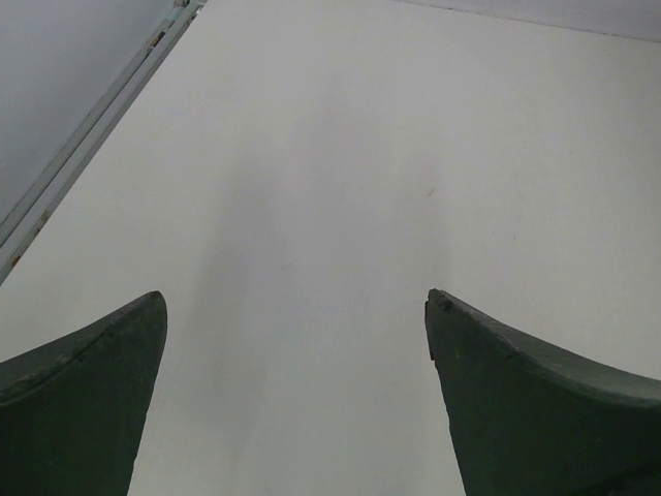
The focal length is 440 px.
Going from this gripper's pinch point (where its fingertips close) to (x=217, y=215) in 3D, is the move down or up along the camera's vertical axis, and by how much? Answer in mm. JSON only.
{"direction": "up", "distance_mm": 41}

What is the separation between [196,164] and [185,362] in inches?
6.09

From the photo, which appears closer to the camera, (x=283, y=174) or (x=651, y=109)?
(x=283, y=174)

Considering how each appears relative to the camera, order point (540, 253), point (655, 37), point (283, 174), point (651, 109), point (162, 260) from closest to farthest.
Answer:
point (162, 260)
point (540, 253)
point (283, 174)
point (651, 109)
point (655, 37)

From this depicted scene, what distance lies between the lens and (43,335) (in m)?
0.24

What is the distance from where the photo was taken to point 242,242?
0.957 feet

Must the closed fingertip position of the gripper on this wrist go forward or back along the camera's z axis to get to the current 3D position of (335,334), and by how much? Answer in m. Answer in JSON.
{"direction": "forward", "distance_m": 0.111}

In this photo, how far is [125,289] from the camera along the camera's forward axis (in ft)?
0.87

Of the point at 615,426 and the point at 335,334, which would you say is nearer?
the point at 615,426

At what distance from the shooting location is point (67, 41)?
13.90 inches

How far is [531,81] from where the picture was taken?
409 millimetres

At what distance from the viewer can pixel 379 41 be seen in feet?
1.42

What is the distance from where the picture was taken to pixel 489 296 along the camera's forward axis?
281 millimetres

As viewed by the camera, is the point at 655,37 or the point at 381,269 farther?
the point at 655,37

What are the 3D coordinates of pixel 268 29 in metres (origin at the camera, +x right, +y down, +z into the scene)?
(-0.063, -0.217, 0.436)

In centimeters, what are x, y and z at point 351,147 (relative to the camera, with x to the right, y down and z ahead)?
(1.6, -7.8, 34.9)

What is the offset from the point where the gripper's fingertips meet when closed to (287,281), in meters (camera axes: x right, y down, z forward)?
(-0.015, 0.003, 0.129)

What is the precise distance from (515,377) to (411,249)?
20.9 cm

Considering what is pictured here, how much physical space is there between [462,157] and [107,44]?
0.34m

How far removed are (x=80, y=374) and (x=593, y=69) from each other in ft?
1.59

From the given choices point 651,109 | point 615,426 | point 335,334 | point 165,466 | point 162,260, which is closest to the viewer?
point 615,426

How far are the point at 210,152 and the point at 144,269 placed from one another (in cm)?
11.0

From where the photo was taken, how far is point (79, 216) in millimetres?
295

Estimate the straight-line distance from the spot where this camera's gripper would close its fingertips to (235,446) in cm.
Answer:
11.4

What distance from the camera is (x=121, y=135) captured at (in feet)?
1.12

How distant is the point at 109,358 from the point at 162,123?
0.30 meters

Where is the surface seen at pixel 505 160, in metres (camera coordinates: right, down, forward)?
(0.133, -0.067, 0.350)
